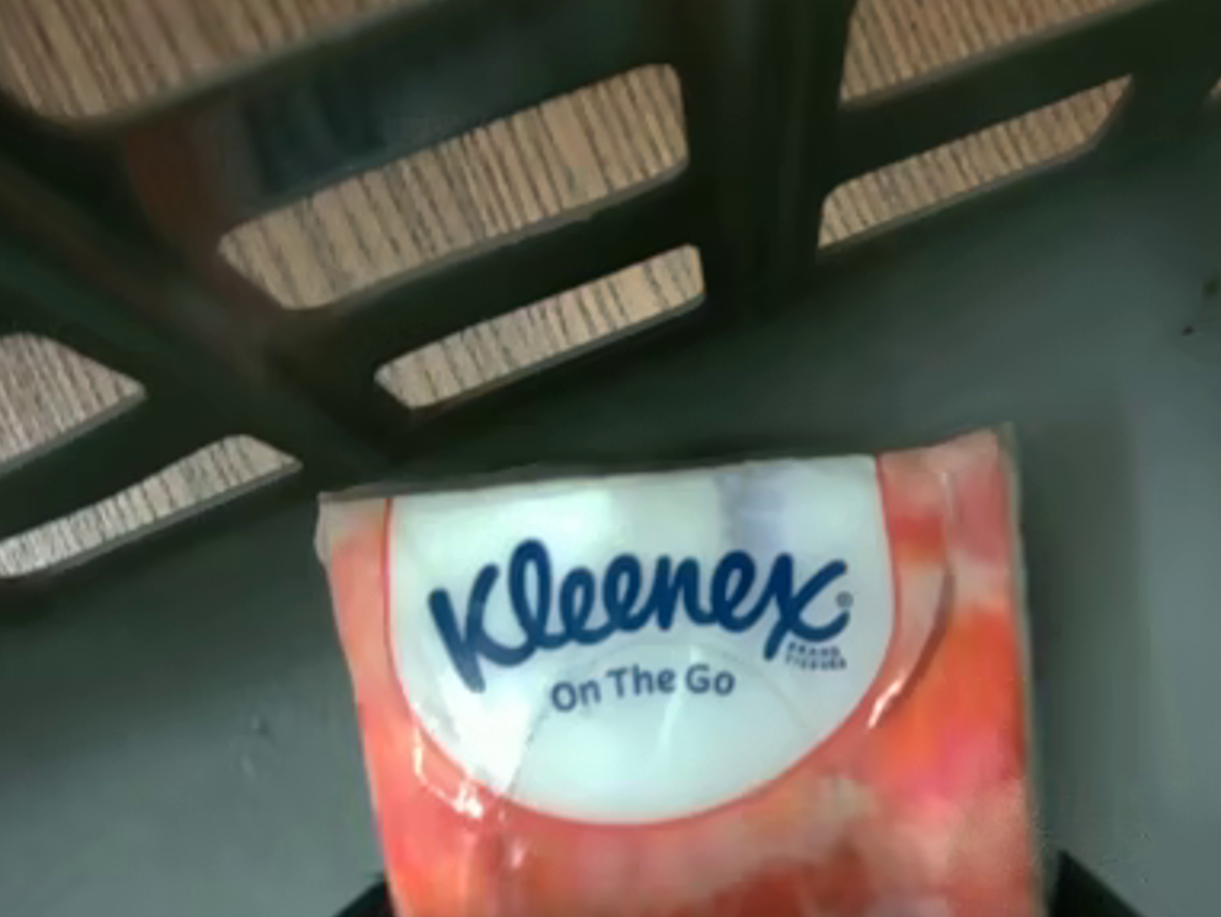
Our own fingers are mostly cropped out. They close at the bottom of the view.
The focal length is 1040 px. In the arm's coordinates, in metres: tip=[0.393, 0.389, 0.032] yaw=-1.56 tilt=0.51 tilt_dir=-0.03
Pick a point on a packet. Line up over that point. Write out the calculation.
Packet: at (688, 662)
Going straight down, the gripper lands at: (732, 906)
Gap right in the image ~ -0.004 m
Gap up in the image ~ 0.024 m
Image right, in the arm's axes = (cos(yaw), sin(yaw)) = (cos(-1.56), sin(-1.56)) = (0.011, -1.000)
Image up, in the arm's axes = (-sin(yaw), cos(yaw)) = (1.000, 0.011)
Move = gap right * image right + gap up * image up = -0.004 * (0.011, -1.000) + 0.024 * (1.000, 0.011) = (0.024, 0.004) m
Goal = tip + move = (0.393, 0.389) + (0.024, 0.004) = (0.417, 0.393) m
Length of the move = sqrt(0.024**2 + 0.004**2) = 0.024 m
Already lined up (within 0.02 m)? 0.024 >= 0.02, so no
